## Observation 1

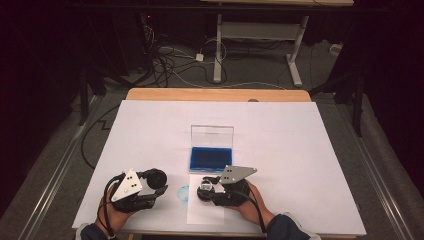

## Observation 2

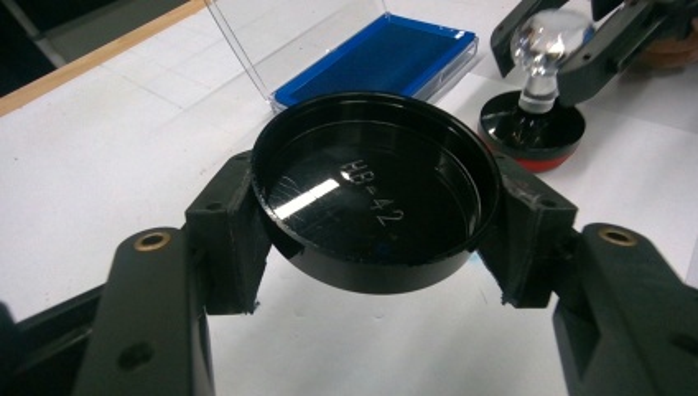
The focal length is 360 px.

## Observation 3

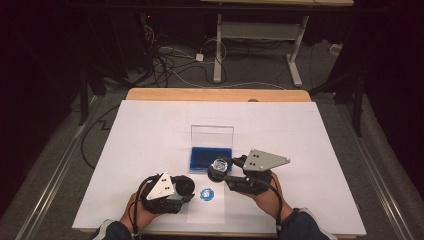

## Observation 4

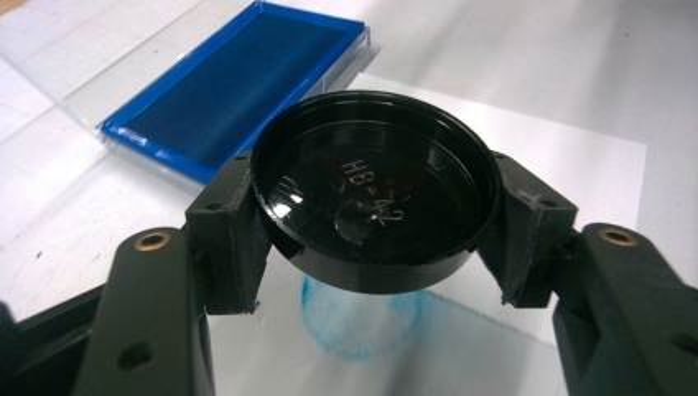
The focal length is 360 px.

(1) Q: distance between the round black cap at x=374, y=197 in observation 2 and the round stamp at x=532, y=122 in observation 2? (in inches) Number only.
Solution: 5.0
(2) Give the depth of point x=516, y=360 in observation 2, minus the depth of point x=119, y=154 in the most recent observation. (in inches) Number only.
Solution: -2.1
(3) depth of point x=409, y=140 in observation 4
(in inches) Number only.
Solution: 4.2
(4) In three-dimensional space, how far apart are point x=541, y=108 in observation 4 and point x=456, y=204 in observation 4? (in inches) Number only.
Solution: 4.8
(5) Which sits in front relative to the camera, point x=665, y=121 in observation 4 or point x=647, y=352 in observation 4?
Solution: point x=647, y=352 in observation 4
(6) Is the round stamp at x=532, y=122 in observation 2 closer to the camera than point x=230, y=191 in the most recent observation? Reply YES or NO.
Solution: NO
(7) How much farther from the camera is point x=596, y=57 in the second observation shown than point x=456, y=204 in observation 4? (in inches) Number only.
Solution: 2.1
